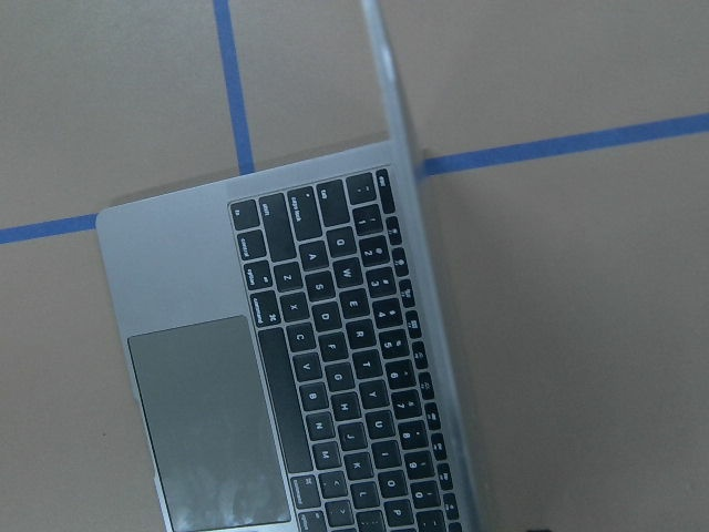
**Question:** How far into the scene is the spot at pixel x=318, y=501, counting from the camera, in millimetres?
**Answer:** about 326mm

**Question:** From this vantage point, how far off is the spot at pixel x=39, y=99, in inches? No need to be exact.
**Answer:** about 14in

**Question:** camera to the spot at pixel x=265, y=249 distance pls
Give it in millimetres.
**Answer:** about 321mm

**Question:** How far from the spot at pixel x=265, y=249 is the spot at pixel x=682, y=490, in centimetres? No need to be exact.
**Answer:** about 29cm

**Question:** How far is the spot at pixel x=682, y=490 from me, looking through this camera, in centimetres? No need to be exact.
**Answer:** about 30cm

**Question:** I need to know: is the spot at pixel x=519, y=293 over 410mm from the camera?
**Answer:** nope

